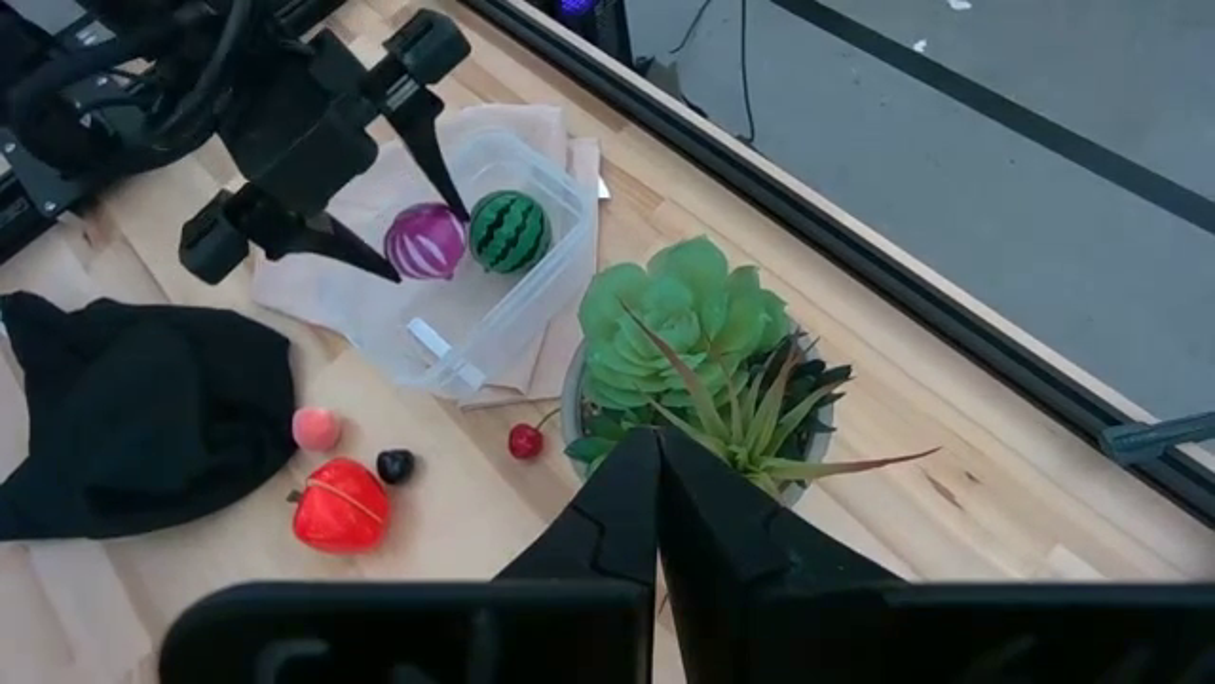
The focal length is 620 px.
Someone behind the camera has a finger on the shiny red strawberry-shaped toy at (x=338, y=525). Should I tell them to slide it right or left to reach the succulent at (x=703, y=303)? right
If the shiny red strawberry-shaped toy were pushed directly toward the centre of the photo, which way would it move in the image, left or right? right
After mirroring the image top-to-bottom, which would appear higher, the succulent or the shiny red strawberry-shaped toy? the shiny red strawberry-shaped toy
